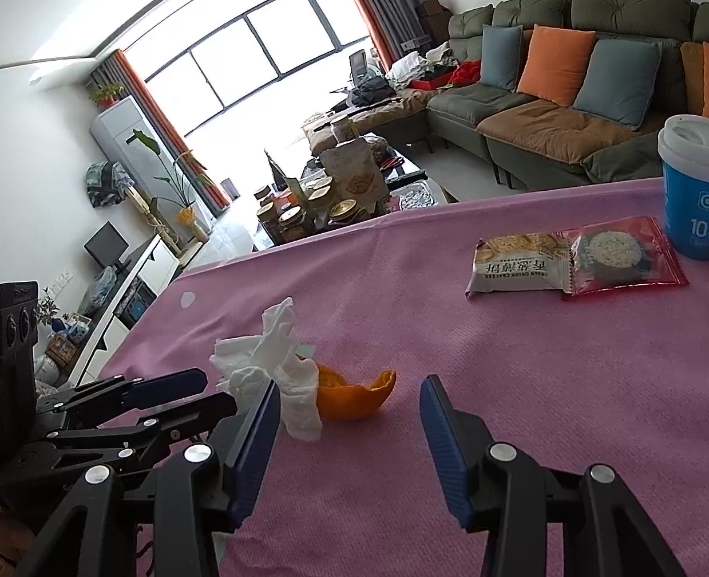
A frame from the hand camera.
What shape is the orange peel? The orange peel is curved like a shallow bowl.
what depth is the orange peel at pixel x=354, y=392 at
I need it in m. Approx. 0.158 m
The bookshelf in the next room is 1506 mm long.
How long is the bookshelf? 1506 mm
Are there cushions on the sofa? Yes, there are cushions on the sofa.
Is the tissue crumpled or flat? The tissue is crumpled.
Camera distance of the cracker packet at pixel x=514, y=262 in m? Approx. 0.184 m
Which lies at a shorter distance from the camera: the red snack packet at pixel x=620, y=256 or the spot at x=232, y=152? The red snack packet at pixel x=620, y=256
